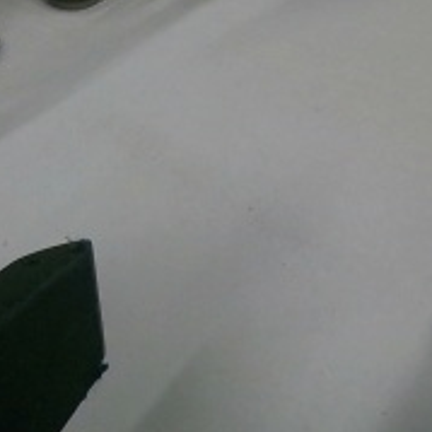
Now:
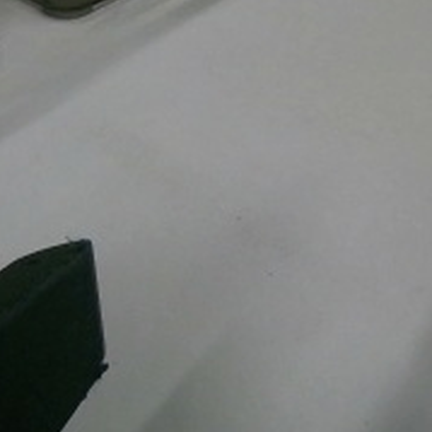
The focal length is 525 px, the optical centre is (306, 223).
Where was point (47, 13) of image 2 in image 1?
[52, 4]
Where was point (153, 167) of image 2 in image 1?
[162, 159]
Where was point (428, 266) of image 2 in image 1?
out of view
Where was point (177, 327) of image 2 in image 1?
[190, 318]
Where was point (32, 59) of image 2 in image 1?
[38, 51]
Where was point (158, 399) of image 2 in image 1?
[172, 391]
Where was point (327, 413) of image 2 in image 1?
[342, 404]
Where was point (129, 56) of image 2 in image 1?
[135, 47]
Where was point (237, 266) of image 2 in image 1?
[249, 257]
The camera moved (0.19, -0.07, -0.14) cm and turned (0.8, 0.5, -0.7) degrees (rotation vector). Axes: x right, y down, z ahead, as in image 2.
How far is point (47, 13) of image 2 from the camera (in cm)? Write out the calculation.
Match in image 1: (52, 4)
Lens distortion: small
With the camera's turn undone = (52, 4) rotated by (-0.8, -0.5, 0.7) degrees = (50, 9)
Disparity in y = 9 − 13 = -4 px, too small to triangulate
Estimated depth ≈ 19.6 cm
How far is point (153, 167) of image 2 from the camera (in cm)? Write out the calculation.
Match in image 1: (162, 159)
Lens distortion: small
With the camera's turn undone = (162, 159) rotated by (-0.8, -0.5, 0.7) degrees = (158, 164)
Disparity in x = 158 − 153 = 5 px, too small to triangulate
Estimated depth ≈ 15.8 cm
